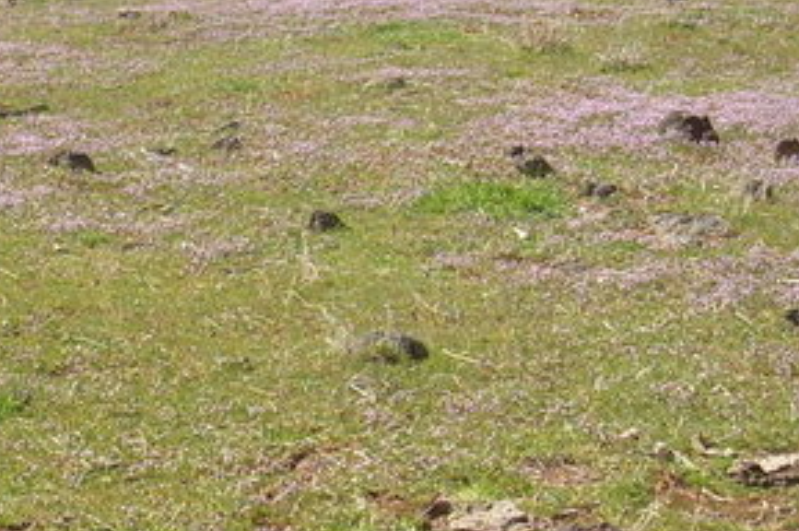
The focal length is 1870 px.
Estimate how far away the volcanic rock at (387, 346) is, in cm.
803.1
